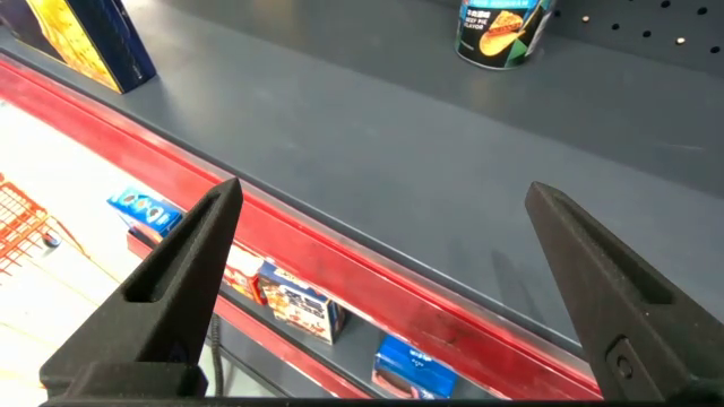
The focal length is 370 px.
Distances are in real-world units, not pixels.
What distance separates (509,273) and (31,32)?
401mm

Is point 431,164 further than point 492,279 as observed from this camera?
Yes

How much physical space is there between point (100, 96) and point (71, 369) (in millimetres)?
298

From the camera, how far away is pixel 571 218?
0.103m

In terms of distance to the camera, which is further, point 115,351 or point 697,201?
point 697,201

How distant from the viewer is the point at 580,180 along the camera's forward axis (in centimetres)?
24.1

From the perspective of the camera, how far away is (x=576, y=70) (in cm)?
31.4

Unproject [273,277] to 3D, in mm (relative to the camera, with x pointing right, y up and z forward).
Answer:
(-114, -95, 476)

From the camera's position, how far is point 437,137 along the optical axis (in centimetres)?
26.5

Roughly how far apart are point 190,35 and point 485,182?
0.305 metres

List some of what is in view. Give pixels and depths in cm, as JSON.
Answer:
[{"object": "bare shelf", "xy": [396, 147], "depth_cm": 25.9}]

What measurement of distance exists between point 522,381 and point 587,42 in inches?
12.43

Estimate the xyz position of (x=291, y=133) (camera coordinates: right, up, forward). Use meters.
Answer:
(-0.051, 0.050, 0.267)

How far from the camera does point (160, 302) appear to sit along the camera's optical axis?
0.074m

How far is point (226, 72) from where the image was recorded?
1.025 feet

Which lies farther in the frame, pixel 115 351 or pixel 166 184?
pixel 166 184

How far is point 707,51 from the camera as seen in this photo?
30.6cm

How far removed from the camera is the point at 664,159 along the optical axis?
251 mm
